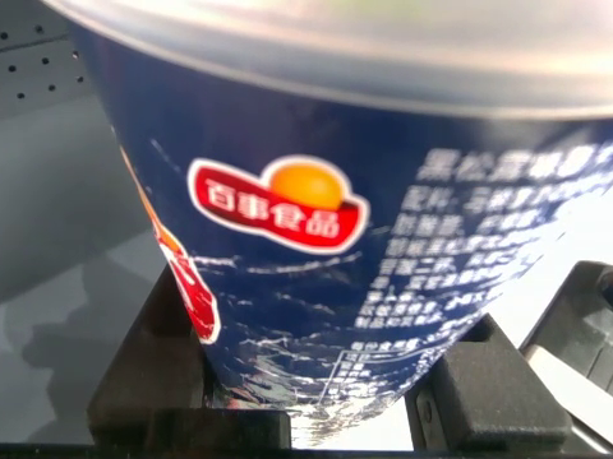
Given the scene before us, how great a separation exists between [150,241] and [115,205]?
0.120 feet

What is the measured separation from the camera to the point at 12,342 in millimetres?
205

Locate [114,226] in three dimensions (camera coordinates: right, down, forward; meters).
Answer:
(-0.128, -0.002, 0.268)

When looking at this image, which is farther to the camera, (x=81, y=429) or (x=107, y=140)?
(x=107, y=140)

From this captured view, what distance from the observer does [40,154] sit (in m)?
0.281

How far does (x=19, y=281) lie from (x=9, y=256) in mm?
18

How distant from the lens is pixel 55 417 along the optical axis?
19.4 cm

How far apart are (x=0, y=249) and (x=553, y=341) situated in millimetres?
480

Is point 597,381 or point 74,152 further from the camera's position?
point 597,381

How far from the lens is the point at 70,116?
1.024 ft

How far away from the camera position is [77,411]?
200 millimetres

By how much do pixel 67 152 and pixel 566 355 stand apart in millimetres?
480

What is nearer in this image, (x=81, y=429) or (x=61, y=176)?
(x=81, y=429)

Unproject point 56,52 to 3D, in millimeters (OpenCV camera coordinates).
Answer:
(-194, -138, 307)

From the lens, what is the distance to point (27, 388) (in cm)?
19.6

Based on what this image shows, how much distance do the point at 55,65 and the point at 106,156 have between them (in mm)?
90

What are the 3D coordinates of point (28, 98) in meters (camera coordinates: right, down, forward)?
(-0.218, -0.103, 0.307)

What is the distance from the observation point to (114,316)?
0.234 m

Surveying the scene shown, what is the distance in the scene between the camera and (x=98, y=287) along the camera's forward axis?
24.0cm

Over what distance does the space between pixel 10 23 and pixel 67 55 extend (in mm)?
46

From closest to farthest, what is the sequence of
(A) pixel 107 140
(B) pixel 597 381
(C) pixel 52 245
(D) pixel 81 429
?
(D) pixel 81 429
(C) pixel 52 245
(A) pixel 107 140
(B) pixel 597 381

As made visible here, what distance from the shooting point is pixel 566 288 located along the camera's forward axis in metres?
0.485

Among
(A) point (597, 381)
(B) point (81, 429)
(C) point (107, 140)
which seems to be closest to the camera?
(B) point (81, 429)
